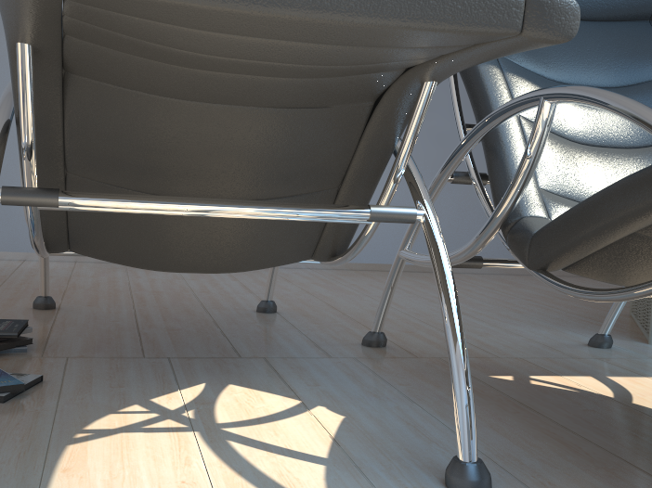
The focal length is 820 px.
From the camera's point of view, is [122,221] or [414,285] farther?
[414,285]

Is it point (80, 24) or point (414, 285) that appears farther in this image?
point (414, 285)

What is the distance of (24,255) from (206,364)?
8.11ft

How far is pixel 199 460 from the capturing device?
1363mm

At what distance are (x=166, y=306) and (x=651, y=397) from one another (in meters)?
1.68

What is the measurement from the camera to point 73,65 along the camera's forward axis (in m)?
1.31

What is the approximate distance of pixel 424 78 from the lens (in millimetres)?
1336

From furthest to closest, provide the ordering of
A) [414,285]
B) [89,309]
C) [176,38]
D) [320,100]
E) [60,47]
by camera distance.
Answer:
[414,285], [89,309], [320,100], [60,47], [176,38]

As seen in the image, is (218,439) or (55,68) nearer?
(55,68)

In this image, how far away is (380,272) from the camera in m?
4.62

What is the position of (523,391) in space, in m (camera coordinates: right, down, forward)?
(0.47, 0.35, 1.98)

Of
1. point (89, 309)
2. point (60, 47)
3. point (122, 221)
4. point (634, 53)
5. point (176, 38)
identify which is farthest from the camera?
point (89, 309)

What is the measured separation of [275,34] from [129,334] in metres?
1.65

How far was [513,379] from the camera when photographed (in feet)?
6.88

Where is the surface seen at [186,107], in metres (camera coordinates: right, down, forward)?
(-0.24, -0.23, 1.40)

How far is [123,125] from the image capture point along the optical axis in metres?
1.44

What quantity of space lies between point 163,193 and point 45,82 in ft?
1.13

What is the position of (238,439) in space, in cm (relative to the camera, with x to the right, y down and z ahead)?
(-16, 35, 149)

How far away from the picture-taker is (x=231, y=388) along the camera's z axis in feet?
6.07

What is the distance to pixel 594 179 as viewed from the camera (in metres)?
1.89

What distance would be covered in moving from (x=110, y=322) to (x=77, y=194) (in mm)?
1306

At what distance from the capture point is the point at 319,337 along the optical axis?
2.53m

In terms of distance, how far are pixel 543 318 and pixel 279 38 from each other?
8.12 ft
